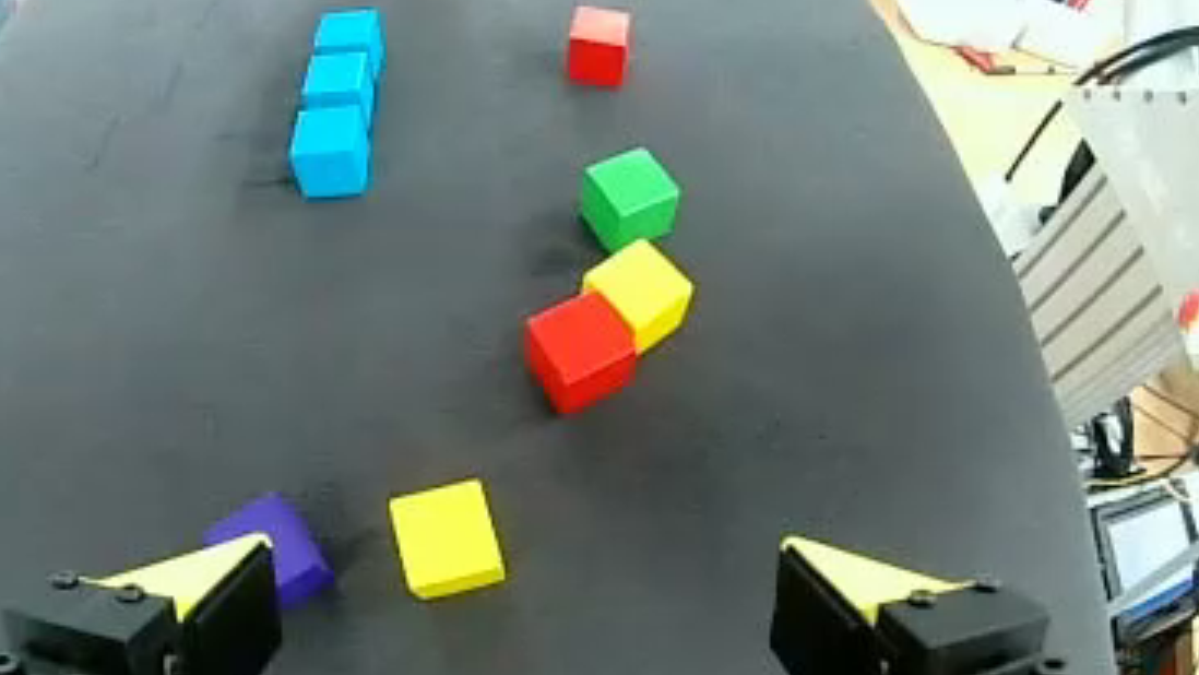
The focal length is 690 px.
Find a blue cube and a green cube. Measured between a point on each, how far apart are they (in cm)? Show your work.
Blue cube: pixel (329, 152), depth ≈ 29.5 cm
Green cube: pixel (627, 191), depth ≈ 28.2 cm
Gap across the image ≈ 13.1 cm
Depth gap = 29.5 − 28.2 = 1.3 cm
Distance = √(gap across the image² + depth gap²) = √(13.1² + 1.3²) = 13.2 cm
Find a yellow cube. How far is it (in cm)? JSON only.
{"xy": [443, 525], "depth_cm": 21.1}
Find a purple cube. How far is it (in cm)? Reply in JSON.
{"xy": [299, 561], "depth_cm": 20.3}
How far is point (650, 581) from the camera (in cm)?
22.6
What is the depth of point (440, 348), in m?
0.276
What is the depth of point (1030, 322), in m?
0.281
